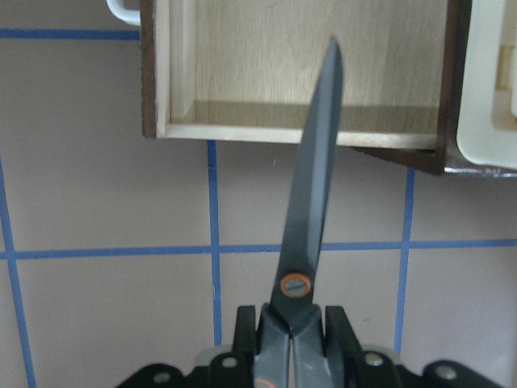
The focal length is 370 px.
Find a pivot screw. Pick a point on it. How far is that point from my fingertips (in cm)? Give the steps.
Where the fingertips would meet: pixel (289, 329), depth ≈ 16.0 cm
Pivot screw: pixel (295, 284), depth ≈ 13.4 cm
Forward = object depth - fingertip depth = 13.4 - 16.0 = -2.6 cm
Right of the fingertips ≈ 0.0 cm
Down from the fingertips ≈ -2.6 cm
Straight-line distance = √(forward² + right² + down²) = √((-2.6)² + 0.0² + (-2.6)²) = 3.7 cm
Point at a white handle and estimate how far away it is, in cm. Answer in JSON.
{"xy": [126, 15], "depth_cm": 26.3}
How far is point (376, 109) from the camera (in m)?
0.306
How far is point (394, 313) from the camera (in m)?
0.493
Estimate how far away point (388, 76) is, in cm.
30.1
